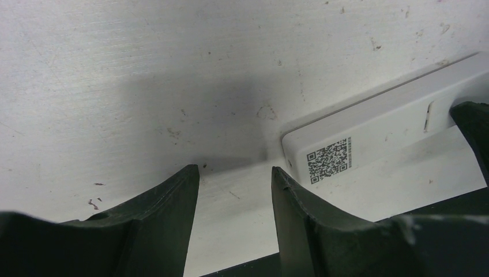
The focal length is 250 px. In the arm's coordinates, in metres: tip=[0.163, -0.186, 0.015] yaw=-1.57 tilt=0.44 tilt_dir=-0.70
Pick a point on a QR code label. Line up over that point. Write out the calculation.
QR code label: at (330, 160)
Going straight down, the gripper lands at: (231, 161)
Gap right in the picture ≈ 0.055 m
Gap up in the picture ≈ 0.005 m
Picture right, in the arm's axes = (cos(yaw), sin(yaw)) = (cos(-1.57), sin(-1.57)) = (0.001, -1.000)
Picture up, in the arm's axes = (-sin(yaw), cos(yaw)) = (1.000, 0.001)
Move = gap right × picture right + gap up × picture up = 0.055 × (0.001, -1.000) + 0.005 × (1.000, 0.001) = (0.005, -0.055) m
Goal = tip + move = (0.163, -0.186) + (0.005, -0.055) = (0.168, -0.241) m
Distance to move = √(0.005² + (-0.055)²) = 0.055 m
Lined up before the move (within 0.02 m)? 0.055 ≥ 0.02, so no
